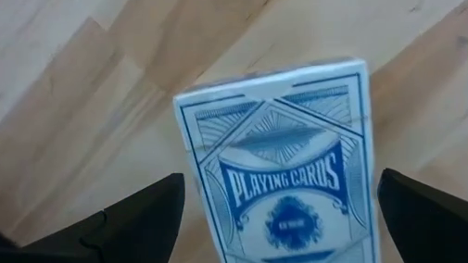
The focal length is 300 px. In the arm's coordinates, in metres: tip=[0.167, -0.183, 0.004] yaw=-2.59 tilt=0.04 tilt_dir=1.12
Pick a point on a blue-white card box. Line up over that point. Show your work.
Blue-white card box: at (271, 129)
Spot straight below the gripper: (282, 183)
Gap right in the picture ~ -0.005 m
Gap up in the picture ~ 0.021 m
Picture right, in the arm's axes = (cos(yaw), sin(yaw)) = (cos(-2.59), sin(-2.59)) = (-0.852, -0.524)
Picture up, in the arm's axes = (-sin(yaw), cos(yaw)) = (0.524, -0.852)
Move = gap right * picture right + gap up * picture up = -0.005 * (-0.852, -0.524) + 0.021 * (0.524, -0.852) = (0.015, -0.015) m
New position = tip + move = (0.167, -0.183) + (0.015, -0.015) = (0.182, -0.198) m
Length of the move = sqrt(0.015**2 + (-0.015)**2) = 0.021 m
Lined up already (within 0.02 m)? 0.021 >= 0.02, so no
